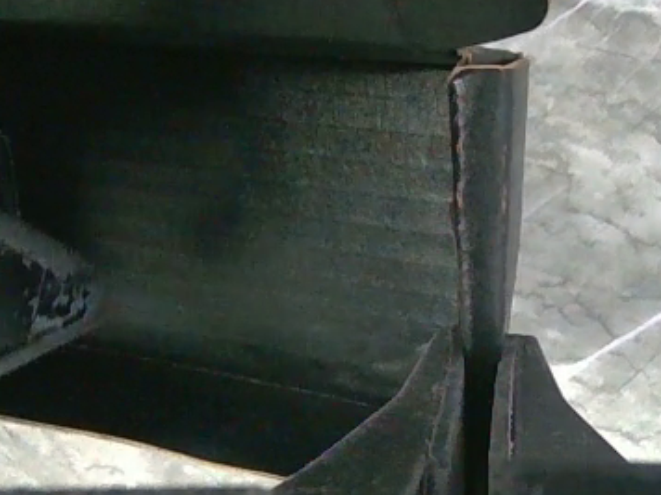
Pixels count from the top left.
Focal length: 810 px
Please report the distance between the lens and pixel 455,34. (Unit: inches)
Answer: 4.9 inches
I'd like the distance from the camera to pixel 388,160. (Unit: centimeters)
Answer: 14.9 centimeters
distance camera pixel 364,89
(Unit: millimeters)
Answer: 146 millimeters
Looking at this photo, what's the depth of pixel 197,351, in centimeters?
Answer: 18.7 centimeters
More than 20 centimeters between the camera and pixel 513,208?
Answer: no
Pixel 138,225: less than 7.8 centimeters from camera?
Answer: no
